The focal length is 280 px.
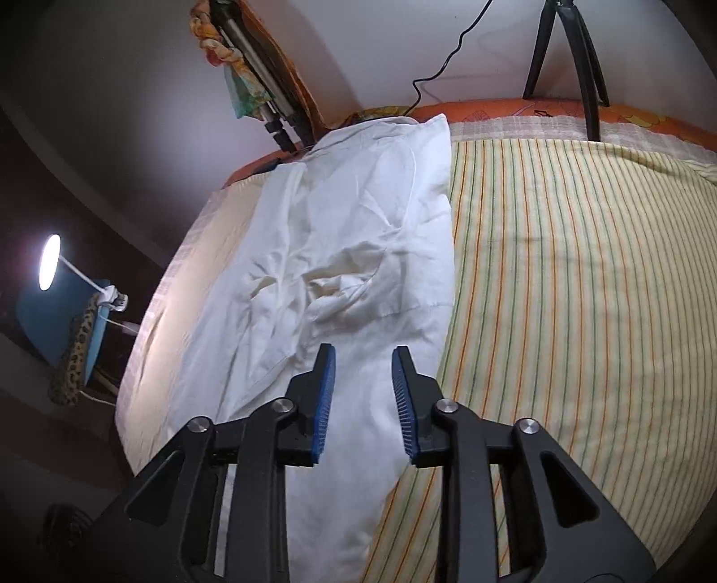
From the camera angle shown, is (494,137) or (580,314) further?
(494,137)

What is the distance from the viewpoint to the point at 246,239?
32.0cm

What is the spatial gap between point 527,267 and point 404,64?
31.7cm

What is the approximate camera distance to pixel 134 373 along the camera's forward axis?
35.4cm

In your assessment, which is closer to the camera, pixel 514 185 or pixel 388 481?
pixel 388 481

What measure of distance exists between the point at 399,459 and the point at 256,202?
1.273 ft

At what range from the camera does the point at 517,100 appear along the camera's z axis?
0.263m

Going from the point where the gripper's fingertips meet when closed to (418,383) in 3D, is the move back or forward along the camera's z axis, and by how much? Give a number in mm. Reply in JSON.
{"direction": "back", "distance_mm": 38}

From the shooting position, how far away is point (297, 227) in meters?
0.276

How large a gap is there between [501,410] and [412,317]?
0.080 meters

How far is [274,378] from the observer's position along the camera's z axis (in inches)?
7.51

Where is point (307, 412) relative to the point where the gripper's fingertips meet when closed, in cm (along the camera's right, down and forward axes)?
(-1.7, 0.3, -5.3)

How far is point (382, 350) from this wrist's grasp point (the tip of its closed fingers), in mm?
46

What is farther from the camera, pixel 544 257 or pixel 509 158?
pixel 509 158

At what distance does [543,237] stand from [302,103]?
14.63 inches

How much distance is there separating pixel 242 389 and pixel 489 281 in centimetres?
19.5

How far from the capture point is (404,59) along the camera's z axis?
28.0 cm

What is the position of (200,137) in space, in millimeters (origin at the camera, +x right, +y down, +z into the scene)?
(-376, -341, 510)

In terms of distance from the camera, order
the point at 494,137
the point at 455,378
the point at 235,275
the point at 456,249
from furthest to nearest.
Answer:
the point at 235,275 > the point at 494,137 > the point at 456,249 > the point at 455,378

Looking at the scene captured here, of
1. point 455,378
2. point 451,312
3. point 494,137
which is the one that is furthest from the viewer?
point 494,137

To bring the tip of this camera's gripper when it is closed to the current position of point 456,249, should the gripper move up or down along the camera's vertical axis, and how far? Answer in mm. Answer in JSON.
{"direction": "up", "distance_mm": 61}

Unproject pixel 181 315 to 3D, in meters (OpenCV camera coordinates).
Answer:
(-0.258, 0.049, 0.340)

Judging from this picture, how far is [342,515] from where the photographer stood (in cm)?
12.4

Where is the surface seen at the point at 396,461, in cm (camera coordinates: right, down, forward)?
(2.1, 10.1, 13.0)

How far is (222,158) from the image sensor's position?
0.564 meters

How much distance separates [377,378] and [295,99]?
1.301 ft

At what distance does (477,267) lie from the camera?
17.9cm
